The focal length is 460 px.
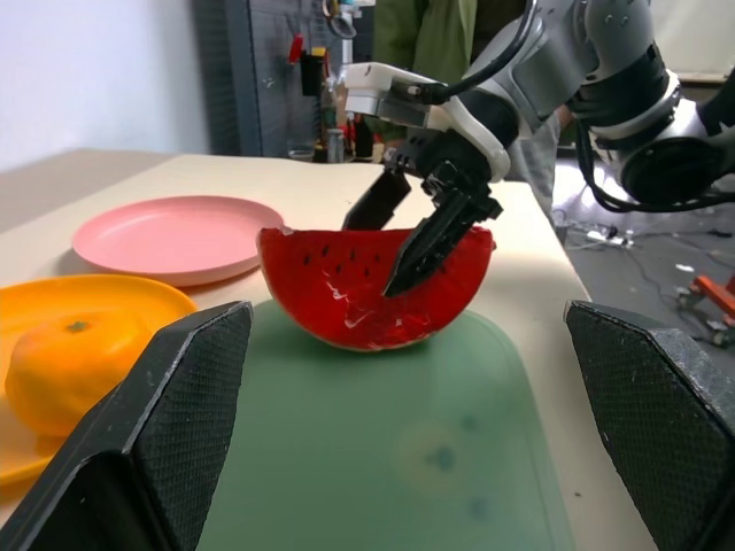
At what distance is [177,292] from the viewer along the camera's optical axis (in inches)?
13.18

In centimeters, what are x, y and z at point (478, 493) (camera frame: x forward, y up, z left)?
(21.4, -10.2, -5.2)

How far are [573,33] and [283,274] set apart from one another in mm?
227

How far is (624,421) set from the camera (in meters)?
0.079

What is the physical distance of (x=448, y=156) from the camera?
0.266 m

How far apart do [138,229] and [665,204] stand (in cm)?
48.6

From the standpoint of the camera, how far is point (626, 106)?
303 millimetres

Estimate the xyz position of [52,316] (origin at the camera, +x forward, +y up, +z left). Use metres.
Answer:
(0.325, -0.028, 0.229)

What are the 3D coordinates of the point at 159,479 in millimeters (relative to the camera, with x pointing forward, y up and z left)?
(60, -27, 28)

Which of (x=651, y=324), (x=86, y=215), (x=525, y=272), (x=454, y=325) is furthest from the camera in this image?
(x=86, y=215)

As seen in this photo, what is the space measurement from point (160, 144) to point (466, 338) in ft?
3.134

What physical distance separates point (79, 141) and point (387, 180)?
744 millimetres

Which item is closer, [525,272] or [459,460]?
[459,460]

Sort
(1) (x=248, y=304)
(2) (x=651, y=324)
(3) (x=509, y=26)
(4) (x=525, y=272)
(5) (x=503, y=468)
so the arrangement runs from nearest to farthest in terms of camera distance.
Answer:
(2) (x=651, y=324) < (1) (x=248, y=304) < (5) (x=503, y=468) < (3) (x=509, y=26) < (4) (x=525, y=272)

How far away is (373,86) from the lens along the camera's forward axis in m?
0.239

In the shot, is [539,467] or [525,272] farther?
[525,272]

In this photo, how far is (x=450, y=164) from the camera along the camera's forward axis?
0.261 m

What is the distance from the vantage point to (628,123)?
31.1cm

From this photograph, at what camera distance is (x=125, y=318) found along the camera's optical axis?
24.4 centimetres

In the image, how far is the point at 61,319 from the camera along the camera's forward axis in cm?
23.7

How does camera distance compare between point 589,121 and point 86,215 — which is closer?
point 589,121

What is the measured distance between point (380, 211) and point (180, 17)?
1.029m
